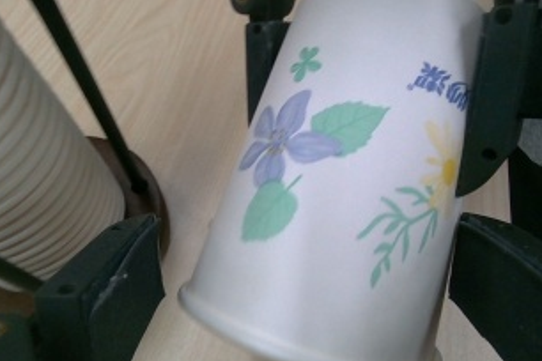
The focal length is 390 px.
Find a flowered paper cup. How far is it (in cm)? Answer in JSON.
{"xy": [316, 285], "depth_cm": 7.1}
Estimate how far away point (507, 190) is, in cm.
20.9
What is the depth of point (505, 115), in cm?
7.8
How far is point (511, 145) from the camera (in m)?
0.08
